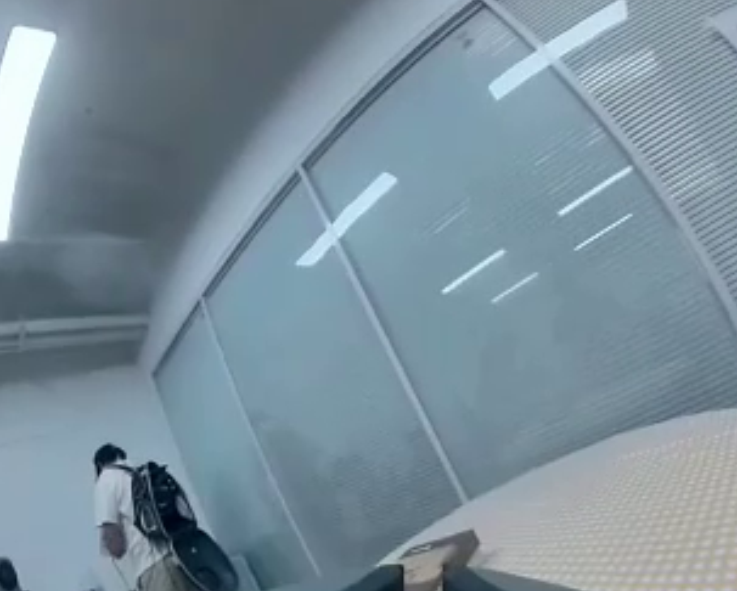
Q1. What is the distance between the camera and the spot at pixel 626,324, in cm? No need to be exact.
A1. 93cm

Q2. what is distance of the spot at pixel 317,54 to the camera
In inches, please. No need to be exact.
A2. 70in

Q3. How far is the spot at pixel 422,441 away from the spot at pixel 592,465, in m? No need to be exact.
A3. 0.71m

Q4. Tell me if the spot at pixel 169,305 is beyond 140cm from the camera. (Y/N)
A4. Y

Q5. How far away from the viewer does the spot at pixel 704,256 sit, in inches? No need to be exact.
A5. 32in

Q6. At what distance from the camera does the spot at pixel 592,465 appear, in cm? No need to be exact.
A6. 70cm

